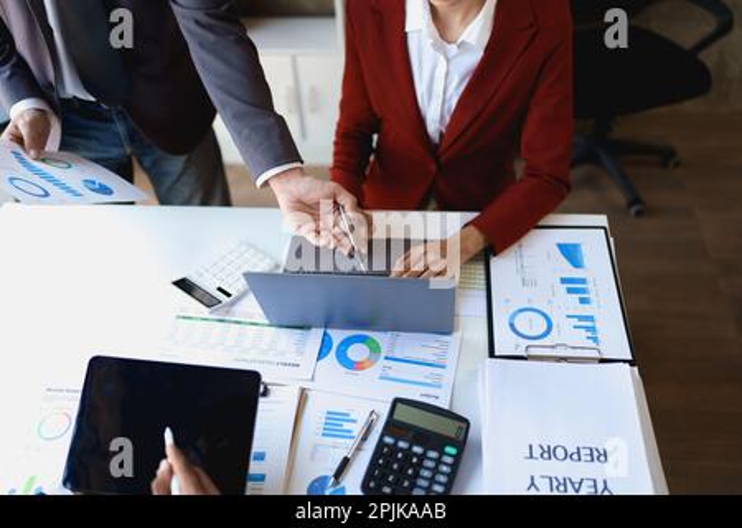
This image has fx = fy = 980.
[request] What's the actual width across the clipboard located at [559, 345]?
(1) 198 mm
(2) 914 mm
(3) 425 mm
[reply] (1)
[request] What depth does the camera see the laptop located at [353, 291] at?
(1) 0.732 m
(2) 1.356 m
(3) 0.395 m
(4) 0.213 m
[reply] (2)
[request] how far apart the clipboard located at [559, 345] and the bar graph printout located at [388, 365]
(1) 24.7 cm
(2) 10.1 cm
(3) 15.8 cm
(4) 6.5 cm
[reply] (1)
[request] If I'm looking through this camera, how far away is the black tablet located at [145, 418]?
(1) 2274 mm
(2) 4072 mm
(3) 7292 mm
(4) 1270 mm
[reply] (4)
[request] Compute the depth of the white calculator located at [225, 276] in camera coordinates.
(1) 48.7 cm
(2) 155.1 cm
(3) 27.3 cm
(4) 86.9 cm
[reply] (2)
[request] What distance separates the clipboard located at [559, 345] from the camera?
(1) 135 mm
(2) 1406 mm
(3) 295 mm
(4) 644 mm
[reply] (2)
